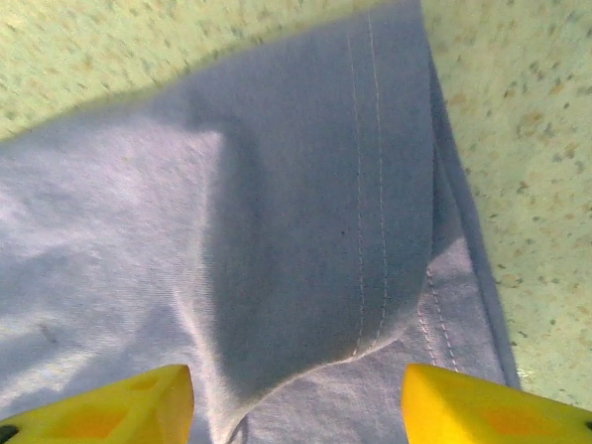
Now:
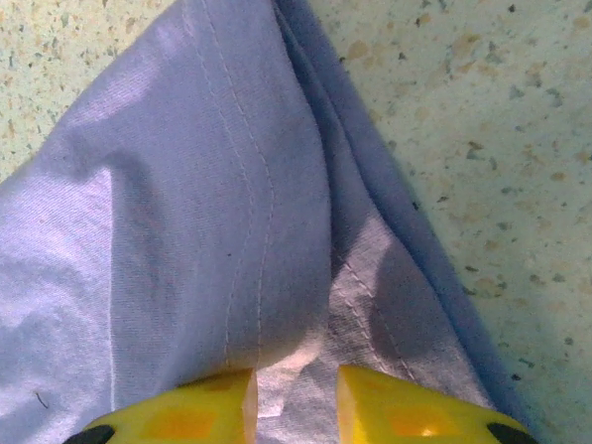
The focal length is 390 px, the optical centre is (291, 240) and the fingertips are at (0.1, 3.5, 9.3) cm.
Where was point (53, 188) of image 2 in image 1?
[155, 131]
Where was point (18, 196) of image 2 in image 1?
[109, 129]
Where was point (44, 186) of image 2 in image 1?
[146, 127]
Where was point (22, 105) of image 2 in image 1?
[110, 45]
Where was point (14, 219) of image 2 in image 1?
[89, 150]
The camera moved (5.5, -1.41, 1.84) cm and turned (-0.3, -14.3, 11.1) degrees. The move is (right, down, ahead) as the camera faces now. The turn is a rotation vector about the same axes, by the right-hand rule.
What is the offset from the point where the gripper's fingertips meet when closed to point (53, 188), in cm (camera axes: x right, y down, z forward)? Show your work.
In image 1: (155, 131)
Lens distortion: small
Corrected for the turn = (155, 131) rotated by (0.3, 14.3, -11.1) degrees = (240, 153)
Parallax in x = 240 - 53 = 187 px
Pixels from centre = 240 - 291 = -51 px
Depth = (focal length * move right - pixels from centre * move ahead) / parallax = (390 * 5.5 - (-51) * 1.84) / 187 = (2145 - (-93.84)) / 187 = 2238.84 / 187 = 12.0 cm
Right of the camera = (x - centre x) * depth / focal length = (53 - 291) * 12.0 / 390 = -7.3 cm
Down from the camera = (y - centre y) * depth / focal length = (188 - 240) * 12.0 / 390 = -1.6 cm
From the fingertips = (right, down, depth) - fingertips = (-7.3, -1.6, 12.0) - (0.1, 3.5, 9.3) = (-7.4, -5.1, 2.7) cm
Between the fingers? no
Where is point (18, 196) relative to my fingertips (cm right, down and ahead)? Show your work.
In image 1: (109, 129)
Lens distortion: small
Corrected for the turn = (109, 129) rotated by (0.3, 14.3, -11.1) degrees = (200, 161)
Parallax in x = 200 - 18 = 182 px
Pixels from centre = 200 - 291 = -91 px
Depth = (focal length * move right - pixels from centre * move ahead) / parallax = (390 * 5.5 - (-91) * 1.84) / 182 = (2145 - (-167.44)) / 182 = 2312.44 / 182 = 12.7 cm
Right of the camera = (x - centre x) * depth / focal length = (18 - 291) * 12.7 / 390 = -8.9 cm
Down from the camera = (y - centre y) * depth / focal length = (196 - 240) * 12.7 / 390 = -1.4 cm
From the fingertips = (right, down, depth) - fingertips = (-8.9, -1.4, 12.7) - (0.1, 3.5, 9.3) = (-9.0, -4.9, 3.4) cm
Between the fingers? no
